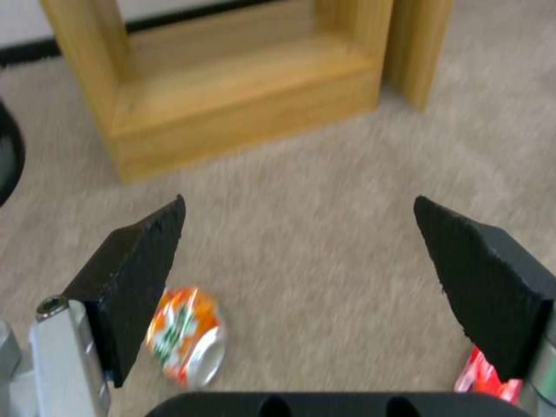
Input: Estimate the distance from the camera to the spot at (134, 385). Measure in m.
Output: 0.378m
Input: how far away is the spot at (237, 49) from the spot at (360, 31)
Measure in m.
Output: 0.291m
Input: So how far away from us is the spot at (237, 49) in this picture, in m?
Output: 0.689m
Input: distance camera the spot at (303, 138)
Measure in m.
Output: 0.632m
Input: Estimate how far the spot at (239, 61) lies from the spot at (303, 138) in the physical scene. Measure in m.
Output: 0.204m
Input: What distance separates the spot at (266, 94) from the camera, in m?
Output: 0.573m
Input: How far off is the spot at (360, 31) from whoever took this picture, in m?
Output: 0.632m
